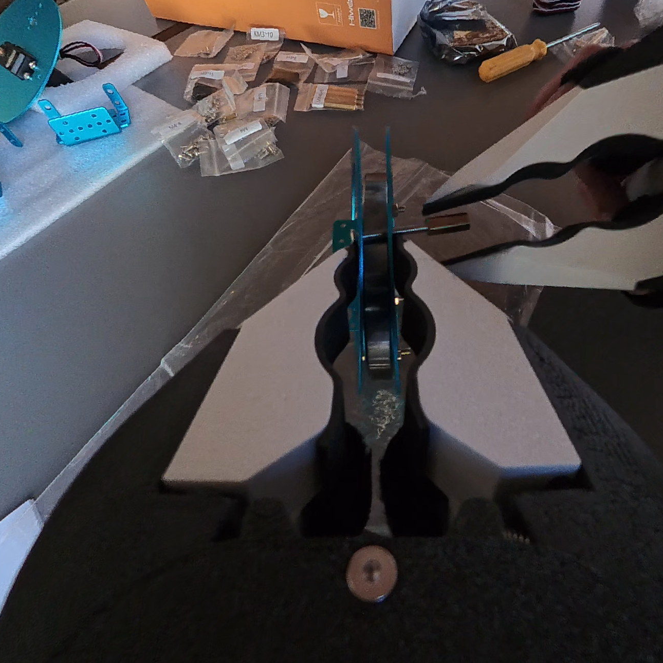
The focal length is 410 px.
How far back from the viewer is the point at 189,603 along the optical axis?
0.175ft

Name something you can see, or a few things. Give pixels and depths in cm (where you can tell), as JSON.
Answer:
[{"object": "brass hex standoff", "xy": [445, 222], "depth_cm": 13.8}, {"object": "crinkled clear plastic sheet", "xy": [305, 231]}]

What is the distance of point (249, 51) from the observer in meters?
0.391

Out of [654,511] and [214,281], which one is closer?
[654,511]

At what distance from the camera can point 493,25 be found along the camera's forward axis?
13.31 inches

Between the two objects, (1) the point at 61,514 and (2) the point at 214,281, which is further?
(2) the point at 214,281

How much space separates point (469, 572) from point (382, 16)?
417 mm

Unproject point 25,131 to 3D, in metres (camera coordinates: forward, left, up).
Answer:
(0.368, 0.254, 0.172)

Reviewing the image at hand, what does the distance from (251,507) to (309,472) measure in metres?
0.011

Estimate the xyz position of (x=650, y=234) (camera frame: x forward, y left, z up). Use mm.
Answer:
(119, -104, 32)

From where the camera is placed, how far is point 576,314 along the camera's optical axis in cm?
22.7

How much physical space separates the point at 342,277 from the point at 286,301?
19mm

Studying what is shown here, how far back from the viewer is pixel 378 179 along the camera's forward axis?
14.3 centimetres

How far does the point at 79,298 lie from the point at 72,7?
0.427 metres

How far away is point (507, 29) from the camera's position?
360mm

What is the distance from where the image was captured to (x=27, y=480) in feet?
0.779

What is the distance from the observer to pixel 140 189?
1.061ft
